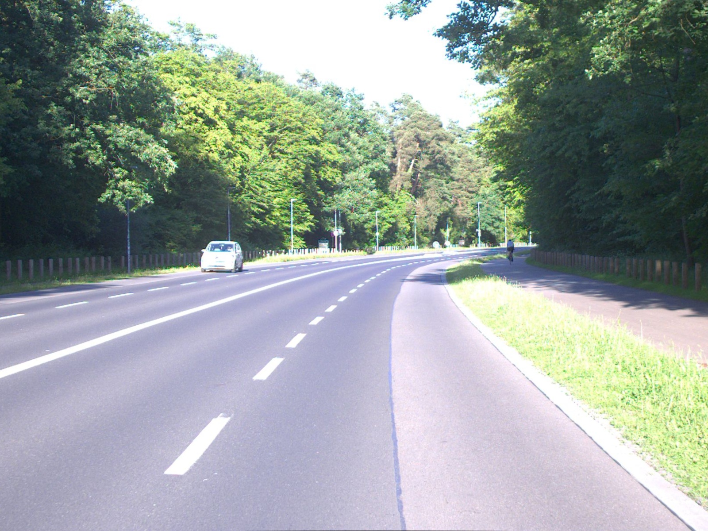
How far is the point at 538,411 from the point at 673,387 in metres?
1.83

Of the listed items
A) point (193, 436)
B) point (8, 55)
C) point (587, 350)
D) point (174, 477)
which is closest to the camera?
point (174, 477)

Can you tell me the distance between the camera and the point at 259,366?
17769 mm

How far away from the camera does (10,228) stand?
69224 millimetres

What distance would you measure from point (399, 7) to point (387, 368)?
20.4m

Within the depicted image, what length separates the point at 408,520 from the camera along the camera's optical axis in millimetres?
8231

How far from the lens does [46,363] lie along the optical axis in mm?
18291

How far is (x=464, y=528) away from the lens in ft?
26.4

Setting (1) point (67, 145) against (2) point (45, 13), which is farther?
(2) point (45, 13)

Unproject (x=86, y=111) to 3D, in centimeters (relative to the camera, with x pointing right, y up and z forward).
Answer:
(-1153, 657, 6543)

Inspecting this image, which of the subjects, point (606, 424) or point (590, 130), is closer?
point (606, 424)

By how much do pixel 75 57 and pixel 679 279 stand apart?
94.5ft

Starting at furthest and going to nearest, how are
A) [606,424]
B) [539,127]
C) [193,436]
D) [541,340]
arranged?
[539,127] → [541,340] → [606,424] → [193,436]

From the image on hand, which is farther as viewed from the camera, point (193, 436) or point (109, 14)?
point (109, 14)

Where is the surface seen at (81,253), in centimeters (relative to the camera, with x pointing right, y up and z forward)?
(-1272, 56, 7088)

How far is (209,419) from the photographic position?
1255 centimetres

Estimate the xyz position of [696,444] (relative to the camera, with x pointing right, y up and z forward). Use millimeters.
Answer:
(2539, -1317, 11234)

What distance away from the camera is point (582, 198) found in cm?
6848

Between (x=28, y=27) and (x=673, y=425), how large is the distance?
53.1 m

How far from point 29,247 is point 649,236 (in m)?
27.4

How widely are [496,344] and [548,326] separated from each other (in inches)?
118

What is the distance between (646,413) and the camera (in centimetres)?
1326

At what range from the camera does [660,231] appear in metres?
56.2
